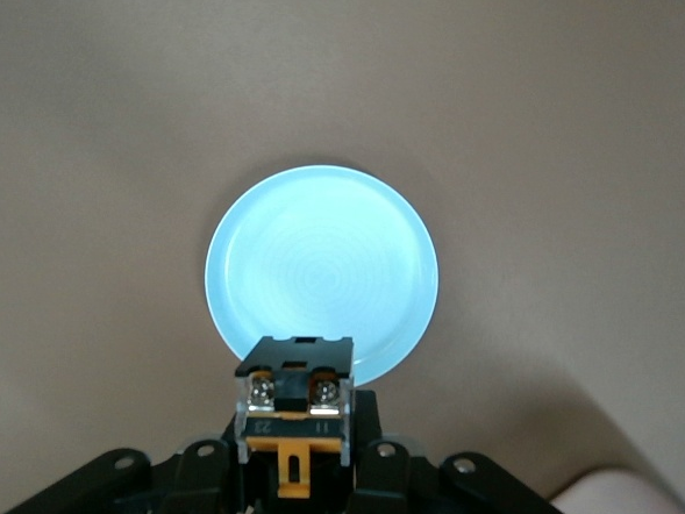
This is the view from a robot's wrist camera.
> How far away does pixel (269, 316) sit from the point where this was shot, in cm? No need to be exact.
The camera is 38 cm from pixel (269, 316).
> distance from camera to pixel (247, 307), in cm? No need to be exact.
It's about 37 cm away.
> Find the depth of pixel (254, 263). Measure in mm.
367 mm or so.
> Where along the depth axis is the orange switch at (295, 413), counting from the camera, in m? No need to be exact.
It's 0.11 m away.
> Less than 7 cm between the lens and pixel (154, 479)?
No.
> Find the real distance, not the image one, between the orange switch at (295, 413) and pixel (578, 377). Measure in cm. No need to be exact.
They're about 37 cm apart.
